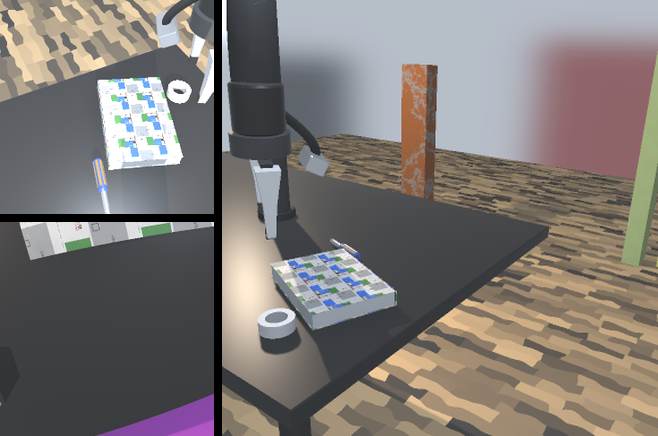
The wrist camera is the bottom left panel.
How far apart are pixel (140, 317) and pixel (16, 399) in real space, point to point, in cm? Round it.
Roughly 20 cm in a straight line.
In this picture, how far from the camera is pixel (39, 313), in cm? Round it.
Looks like 27 cm.
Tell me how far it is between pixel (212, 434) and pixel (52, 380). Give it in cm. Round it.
Straight line: 42 cm.
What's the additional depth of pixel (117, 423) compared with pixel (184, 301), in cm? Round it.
It's 9 cm deeper.
